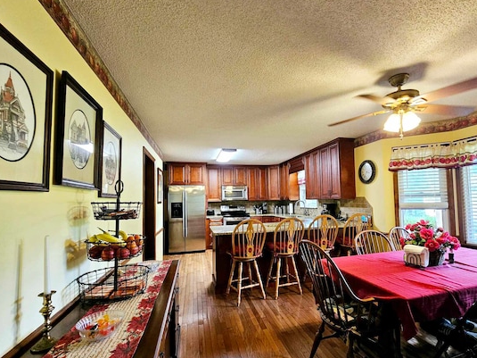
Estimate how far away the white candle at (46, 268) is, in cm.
93.1
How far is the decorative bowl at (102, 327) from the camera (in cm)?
91.7
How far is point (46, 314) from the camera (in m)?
0.886
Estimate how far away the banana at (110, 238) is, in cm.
124.7
